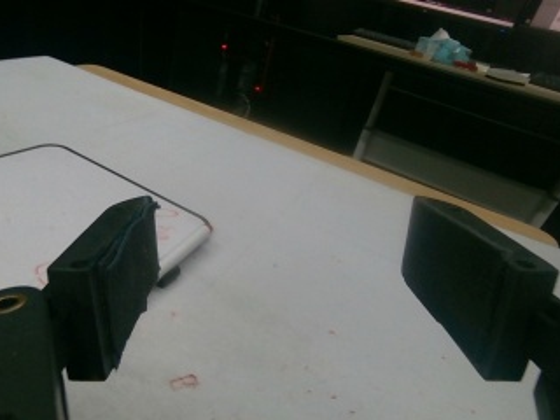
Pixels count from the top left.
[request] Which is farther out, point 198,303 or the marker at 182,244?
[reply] The marker at 182,244 is the farther one.
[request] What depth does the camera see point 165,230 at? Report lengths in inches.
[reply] Estimated at 11.6 inches.
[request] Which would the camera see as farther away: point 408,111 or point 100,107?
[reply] Point 408,111, it's more distant.
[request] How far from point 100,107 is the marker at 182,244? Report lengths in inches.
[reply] I'd say 11.7 inches.
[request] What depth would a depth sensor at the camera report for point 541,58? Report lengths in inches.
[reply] About 56.7 inches from the camera.
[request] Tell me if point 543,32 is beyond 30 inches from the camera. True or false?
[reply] true
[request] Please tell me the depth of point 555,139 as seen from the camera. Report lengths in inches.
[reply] Estimated at 57.5 inches.
